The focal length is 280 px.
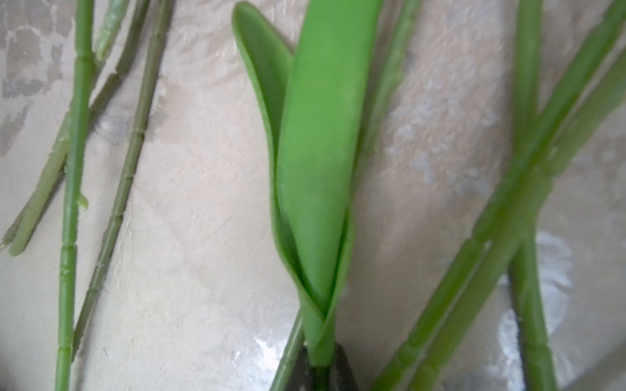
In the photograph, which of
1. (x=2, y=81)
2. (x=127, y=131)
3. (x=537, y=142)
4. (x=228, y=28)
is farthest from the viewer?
(x=2, y=81)

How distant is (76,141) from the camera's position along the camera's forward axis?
0.107 metres

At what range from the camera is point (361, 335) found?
0.092 meters

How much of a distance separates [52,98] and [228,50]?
0.101 m

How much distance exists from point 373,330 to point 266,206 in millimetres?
54

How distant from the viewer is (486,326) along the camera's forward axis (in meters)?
0.078

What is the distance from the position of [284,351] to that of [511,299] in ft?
0.249

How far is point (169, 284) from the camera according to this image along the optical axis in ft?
0.395

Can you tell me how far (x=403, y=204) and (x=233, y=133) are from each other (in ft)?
0.213

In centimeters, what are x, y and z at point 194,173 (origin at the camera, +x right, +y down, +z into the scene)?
(-4.6, -0.8, 11.3)

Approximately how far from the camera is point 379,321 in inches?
3.54

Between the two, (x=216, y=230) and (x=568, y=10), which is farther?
(x=216, y=230)

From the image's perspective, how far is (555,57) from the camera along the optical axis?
0.071 m

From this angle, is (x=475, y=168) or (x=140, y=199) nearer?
(x=475, y=168)

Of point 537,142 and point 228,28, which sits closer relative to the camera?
point 537,142

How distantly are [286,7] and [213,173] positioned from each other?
60mm

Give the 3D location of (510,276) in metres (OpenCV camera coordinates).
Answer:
(0.055, 0.021, 0.076)

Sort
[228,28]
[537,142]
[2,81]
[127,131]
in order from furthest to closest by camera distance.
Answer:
1. [2,81]
2. [127,131]
3. [228,28]
4. [537,142]

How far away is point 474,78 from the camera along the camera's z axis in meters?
0.078

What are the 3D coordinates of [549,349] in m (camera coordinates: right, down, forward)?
(0.064, 0.039, 0.073)

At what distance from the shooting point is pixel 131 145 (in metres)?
0.121

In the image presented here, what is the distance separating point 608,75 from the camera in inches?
2.60
